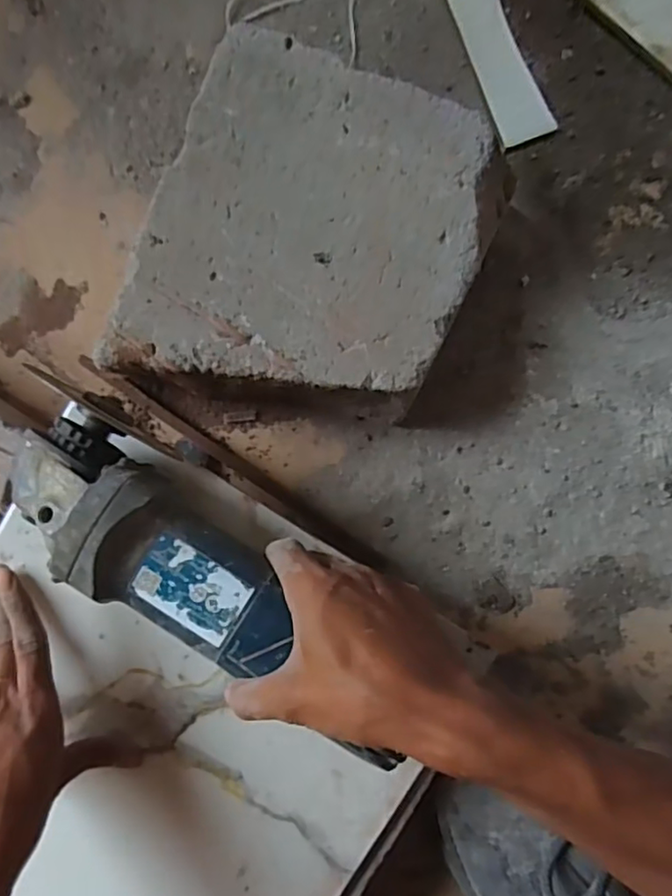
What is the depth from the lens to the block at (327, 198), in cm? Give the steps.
Edge pixels: (372, 72), (241, 403)
True span across the line of sight ≈ 23.5 cm
Span in pixels = √((372 − 241)² + (403 − 72)²) = 356 px
Focal length ≈ 620 px
Depth = focal length × true span / span in pixels = 620 × 23.5 / 356 = 40.9 cm
